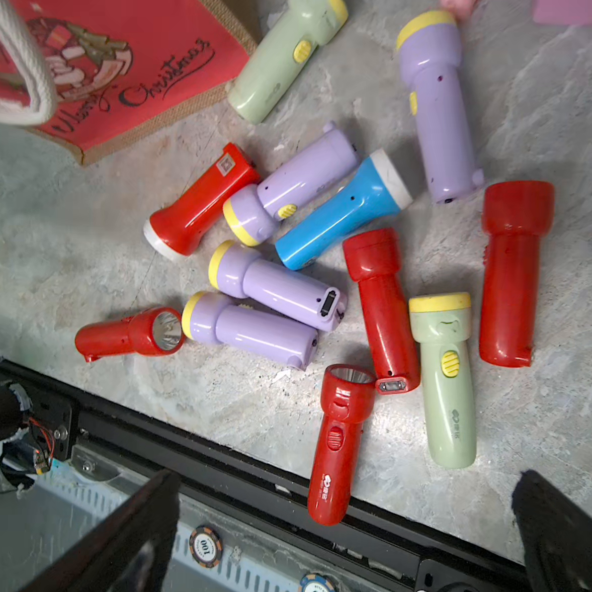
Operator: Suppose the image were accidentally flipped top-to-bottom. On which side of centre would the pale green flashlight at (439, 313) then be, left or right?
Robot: right
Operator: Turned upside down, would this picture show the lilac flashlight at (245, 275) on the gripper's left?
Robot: no
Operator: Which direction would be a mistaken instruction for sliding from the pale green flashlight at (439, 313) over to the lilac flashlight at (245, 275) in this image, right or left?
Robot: right
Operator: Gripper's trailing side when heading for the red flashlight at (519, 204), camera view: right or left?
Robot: left
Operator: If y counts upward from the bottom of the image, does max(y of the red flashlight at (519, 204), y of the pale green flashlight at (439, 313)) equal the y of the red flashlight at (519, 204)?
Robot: yes
